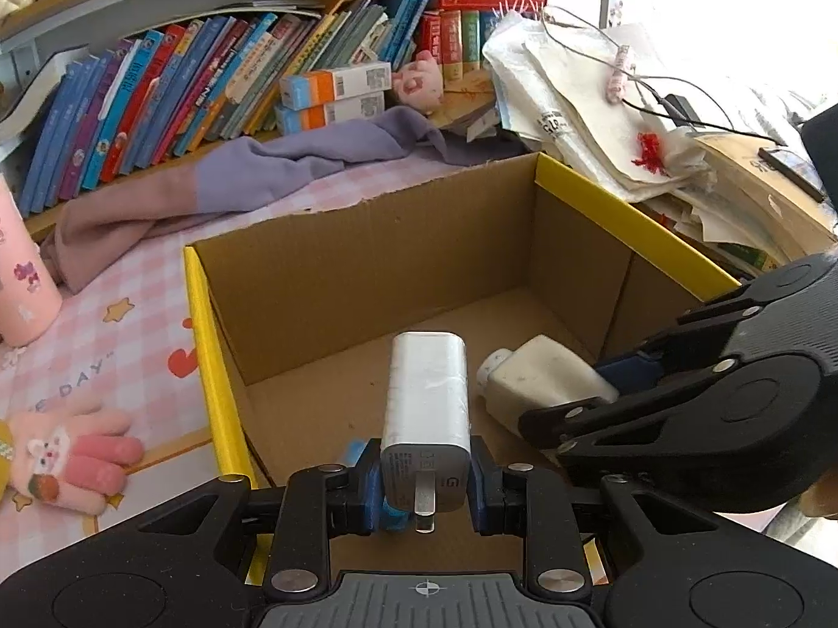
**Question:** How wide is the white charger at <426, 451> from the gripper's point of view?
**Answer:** 2.4 cm

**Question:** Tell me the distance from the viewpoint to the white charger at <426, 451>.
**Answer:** 12.0 cm

